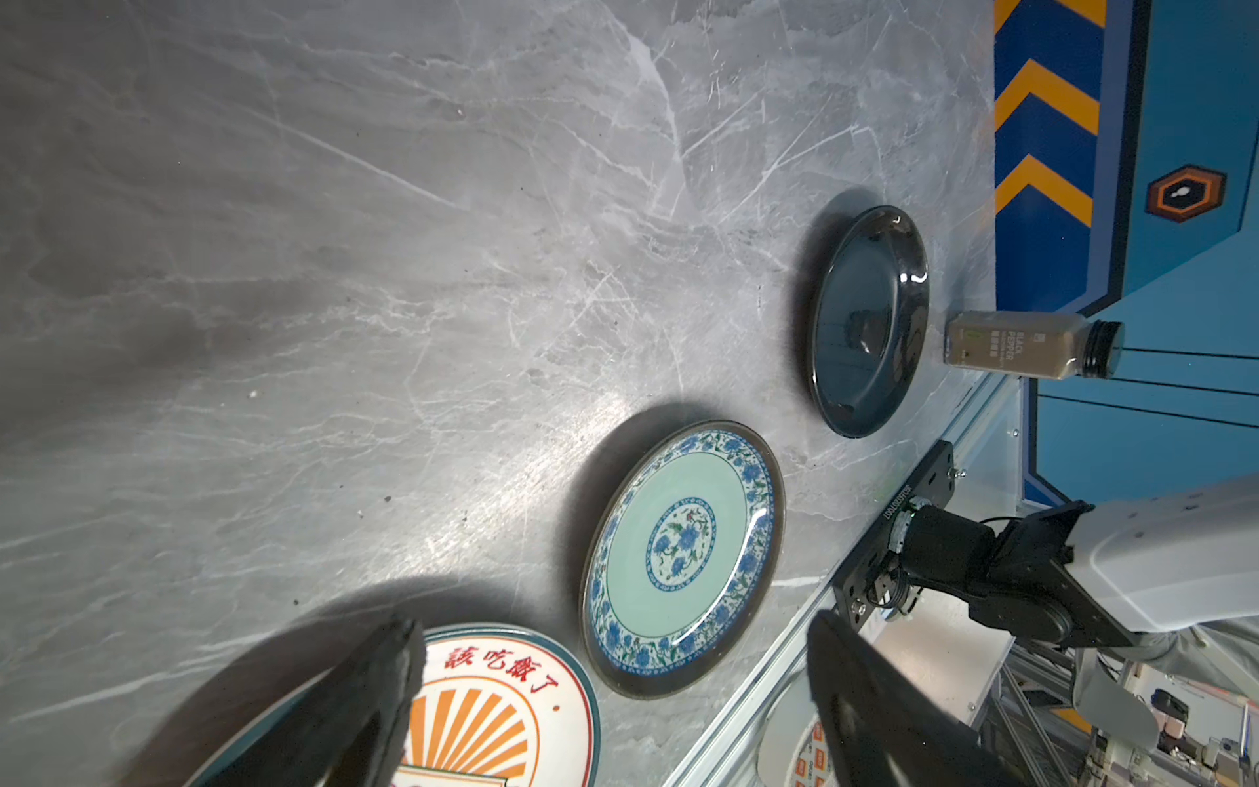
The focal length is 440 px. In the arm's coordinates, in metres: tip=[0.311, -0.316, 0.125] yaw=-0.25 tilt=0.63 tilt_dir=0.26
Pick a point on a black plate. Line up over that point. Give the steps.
Black plate: at (867, 332)
Where the gripper would land: (468, 476)
Error right in the picture: about 0.297 m
Error up in the picture: about 0.046 m
Picture right, in the arm's axes = (cos(yaw), sin(yaw)) = (cos(-0.25), sin(-0.25)) = (0.969, -0.247)
Picture up, in the arm's axes = (-sin(yaw), cos(yaw)) = (0.247, 0.969)
Move = error right * picture right + error up * picture up = 0.297 * (0.969, -0.247) + 0.046 * (0.247, 0.969) = (0.299, -0.029) m
Goal = tip + move = (0.311, -0.316) + (0.299, -0.029) = (0.610, -0.345) m
Length of the move = sqrt(0.299^2 + (-0.029)^2) = 0.300 m
Lined up before the move (within 0.02 m)? 0.300 >= 0.02, so no
